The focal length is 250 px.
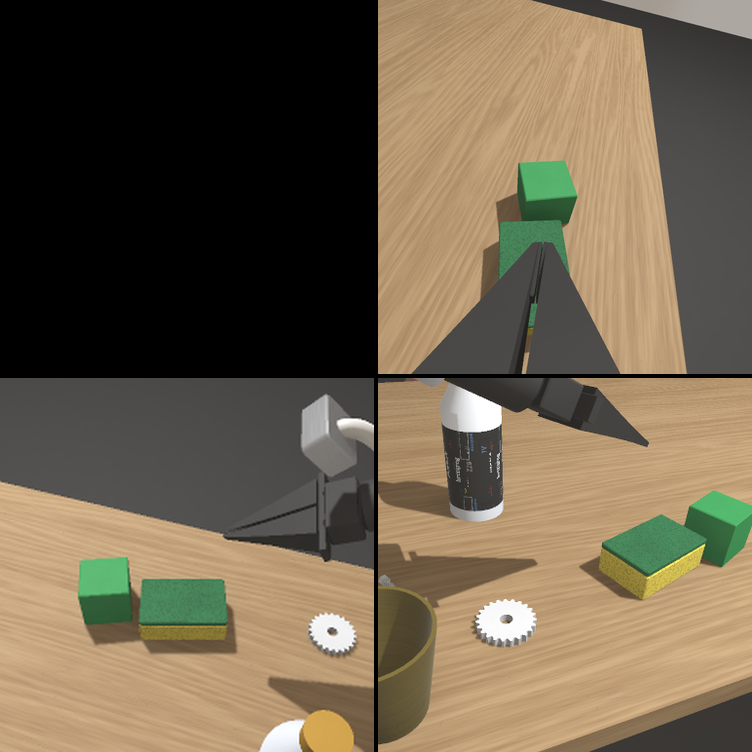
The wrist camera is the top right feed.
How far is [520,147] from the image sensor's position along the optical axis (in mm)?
392

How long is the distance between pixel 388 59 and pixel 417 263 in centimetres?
45.1

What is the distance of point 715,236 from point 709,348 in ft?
1.603

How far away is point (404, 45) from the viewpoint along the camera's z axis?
1.768 ft

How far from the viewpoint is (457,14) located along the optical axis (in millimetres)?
710

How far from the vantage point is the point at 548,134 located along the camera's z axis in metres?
0.425

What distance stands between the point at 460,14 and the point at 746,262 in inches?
55.07

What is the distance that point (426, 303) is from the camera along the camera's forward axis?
23.1 cm

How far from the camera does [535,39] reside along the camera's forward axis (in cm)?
69.1

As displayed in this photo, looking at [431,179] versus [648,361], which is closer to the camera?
[648,361]

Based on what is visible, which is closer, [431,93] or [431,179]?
[431,179]

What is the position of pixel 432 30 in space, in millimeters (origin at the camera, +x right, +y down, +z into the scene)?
(-324, -385, 614)

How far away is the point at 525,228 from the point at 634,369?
16.3cm

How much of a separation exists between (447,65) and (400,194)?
1.112 ft

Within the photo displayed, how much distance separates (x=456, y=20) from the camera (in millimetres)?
680

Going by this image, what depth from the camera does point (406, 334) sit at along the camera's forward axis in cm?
21.3

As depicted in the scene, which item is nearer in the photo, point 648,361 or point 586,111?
point 648,361

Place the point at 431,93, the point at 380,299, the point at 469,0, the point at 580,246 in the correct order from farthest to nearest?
the point at 469,0 → the point at 431,93 → the point at 580,246 → the point at 380,299

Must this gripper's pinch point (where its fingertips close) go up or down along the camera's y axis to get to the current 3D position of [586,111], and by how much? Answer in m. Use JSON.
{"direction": "up", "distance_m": 0.179}

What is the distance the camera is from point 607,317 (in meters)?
0.250

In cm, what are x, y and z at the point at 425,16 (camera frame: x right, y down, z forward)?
(-36.9, -45.2, 66.2)

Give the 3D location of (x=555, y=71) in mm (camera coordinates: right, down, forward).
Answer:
(-21, -271, 585)

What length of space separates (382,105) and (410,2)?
1.711ft

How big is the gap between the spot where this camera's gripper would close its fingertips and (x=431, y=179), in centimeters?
25.9

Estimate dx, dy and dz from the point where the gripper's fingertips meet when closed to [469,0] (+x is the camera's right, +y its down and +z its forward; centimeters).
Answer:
(-29.7, -63.2, 68.5)

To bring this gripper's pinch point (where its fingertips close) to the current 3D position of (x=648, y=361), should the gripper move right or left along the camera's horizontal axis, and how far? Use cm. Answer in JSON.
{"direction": "right", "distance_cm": 8.8}

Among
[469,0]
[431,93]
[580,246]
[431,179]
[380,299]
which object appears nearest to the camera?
[380,299]
